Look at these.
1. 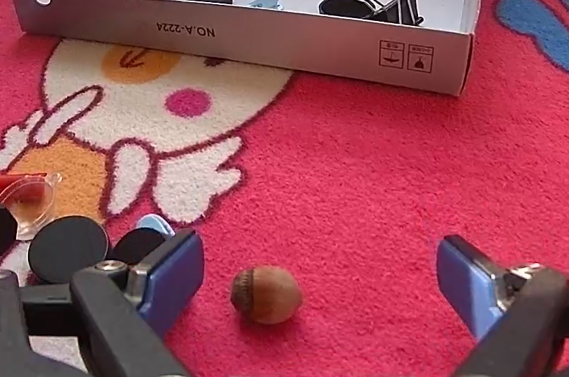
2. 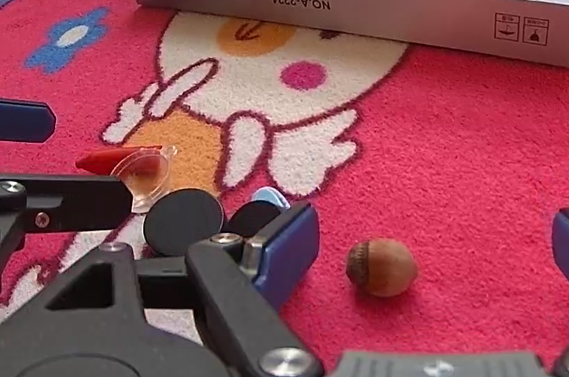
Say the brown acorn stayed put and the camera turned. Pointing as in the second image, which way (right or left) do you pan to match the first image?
right

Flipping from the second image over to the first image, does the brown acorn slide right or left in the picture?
left

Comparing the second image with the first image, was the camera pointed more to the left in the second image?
yes

